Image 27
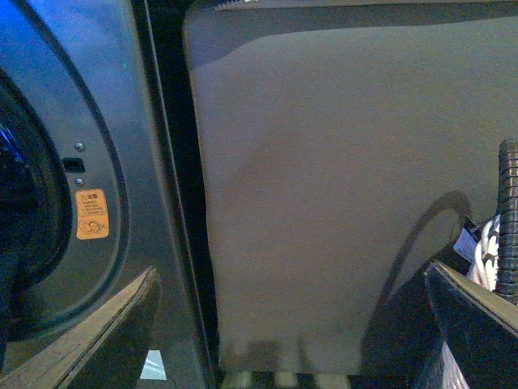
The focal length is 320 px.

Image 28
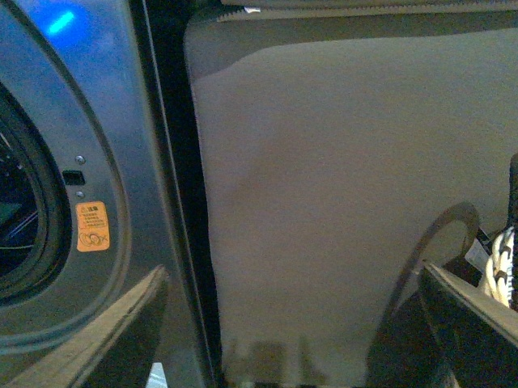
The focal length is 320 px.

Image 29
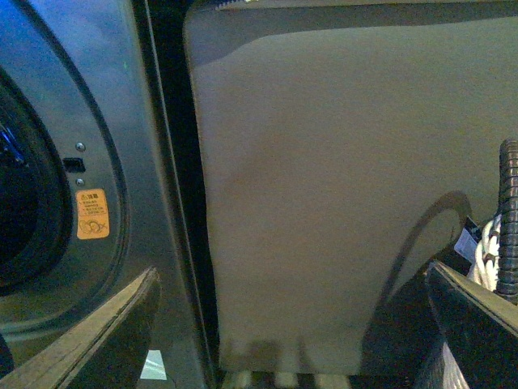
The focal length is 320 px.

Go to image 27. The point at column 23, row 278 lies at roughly 38.8 cm from the camera.
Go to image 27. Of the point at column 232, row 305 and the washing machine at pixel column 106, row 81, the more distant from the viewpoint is the point at column 232, row 305.
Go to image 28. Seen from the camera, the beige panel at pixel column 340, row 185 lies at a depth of 29.9 cm.
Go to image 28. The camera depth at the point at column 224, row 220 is 33.5 cm.
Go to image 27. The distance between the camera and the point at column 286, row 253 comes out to 35.9 cm.
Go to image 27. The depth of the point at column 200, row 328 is 42.2 cm.
